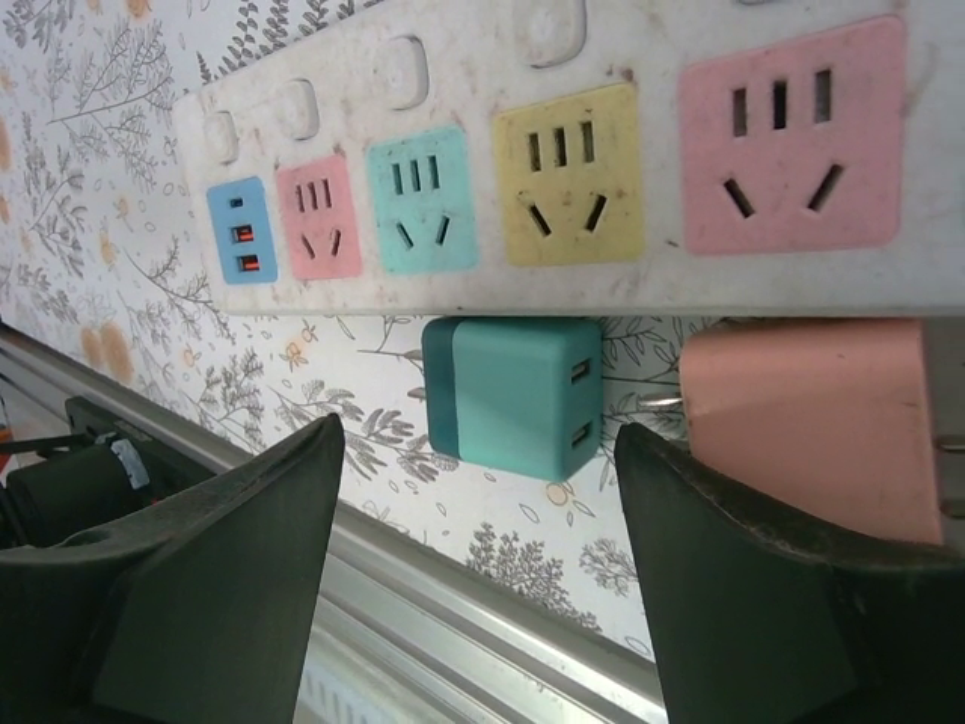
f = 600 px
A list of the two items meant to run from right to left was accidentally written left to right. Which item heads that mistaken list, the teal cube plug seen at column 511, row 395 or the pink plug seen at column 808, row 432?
the teal cube plug

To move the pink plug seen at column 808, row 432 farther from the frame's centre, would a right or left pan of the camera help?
left

